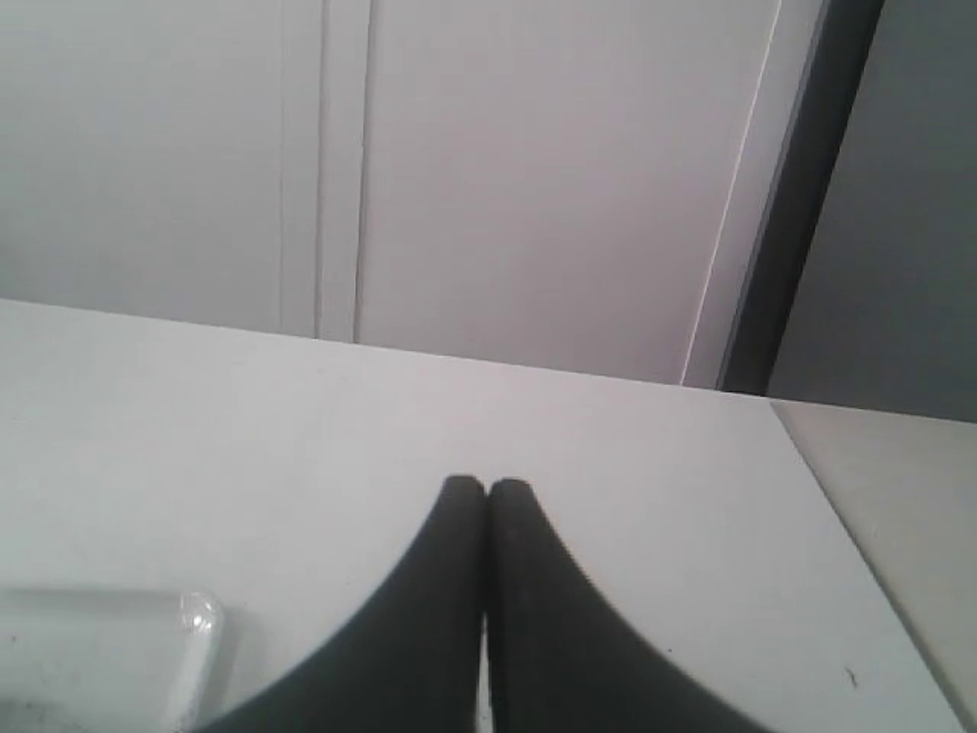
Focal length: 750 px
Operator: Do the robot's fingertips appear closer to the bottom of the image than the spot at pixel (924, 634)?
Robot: No.
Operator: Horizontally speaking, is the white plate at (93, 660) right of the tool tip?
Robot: No.
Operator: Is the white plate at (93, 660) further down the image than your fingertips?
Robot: Yes.
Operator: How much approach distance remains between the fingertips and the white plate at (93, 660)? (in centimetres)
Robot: 21.2
